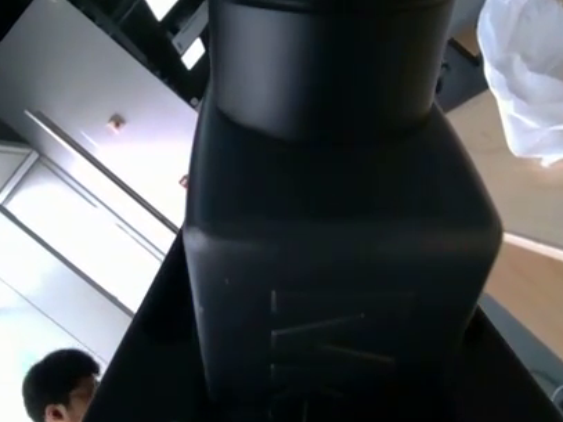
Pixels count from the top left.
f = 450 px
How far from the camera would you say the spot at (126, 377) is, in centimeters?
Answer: around 7.2 centimeters
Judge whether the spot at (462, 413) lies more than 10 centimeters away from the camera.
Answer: no
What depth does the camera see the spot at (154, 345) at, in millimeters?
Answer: around 77 millimeters
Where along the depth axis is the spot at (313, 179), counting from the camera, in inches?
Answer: around 2.2 inches
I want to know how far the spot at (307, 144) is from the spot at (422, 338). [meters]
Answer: around 0.031 meters
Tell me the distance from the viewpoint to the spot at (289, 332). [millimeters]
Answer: around 60 millimeters
